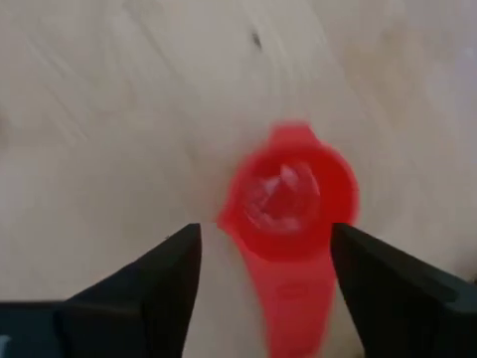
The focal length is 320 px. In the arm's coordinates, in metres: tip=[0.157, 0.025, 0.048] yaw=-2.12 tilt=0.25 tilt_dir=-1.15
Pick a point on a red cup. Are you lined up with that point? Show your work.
Red cup: at (287, 203)
Going straight down, the gripper lands at: (240, 202)
Error right in the picture ≈ 0.023 m
Error up in the picture ≈ -0.001 m
Picture right, in the arm's axes = (cos(yaw), sin(yaw)) = (cos(-2.12), sin(-2.12)) = (-0.522, -0.853)
Picture up, in the arm's axes = (-sin(yaw), cos(yaw)) = (0.853, -0.522)
Move = error right * picture right + error up * picture up = 0.023 * (-0.522, -0.853) + (-0.001) * (0.853, -0.522) = (-0.013, -0.019) m
New position = tip + move = (0.157, 0.025) + (-0.013, -0.019) = (0.144, 0.006) m
Distance to move = sqrt((-0.013)^2 + (-0.019)^2) = 0.023 m
Lined up (within 0.02 m)? 0.023 >= 0.02, so no
